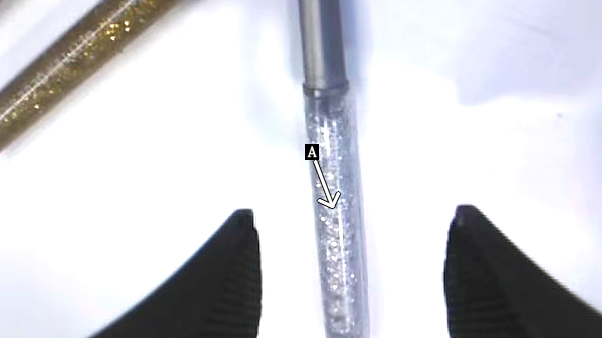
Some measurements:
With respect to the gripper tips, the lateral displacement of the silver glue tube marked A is 0.5 cm to the left.
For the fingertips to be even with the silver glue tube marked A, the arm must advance 4.4 cm.
